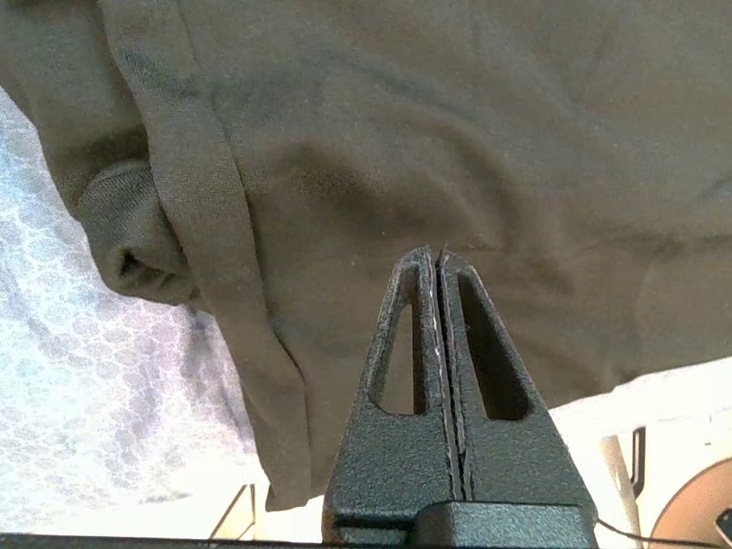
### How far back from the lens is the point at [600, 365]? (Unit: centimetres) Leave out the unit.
17.4

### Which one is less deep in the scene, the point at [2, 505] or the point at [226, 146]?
point at [226, 146]

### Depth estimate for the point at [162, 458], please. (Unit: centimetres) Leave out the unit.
17.2

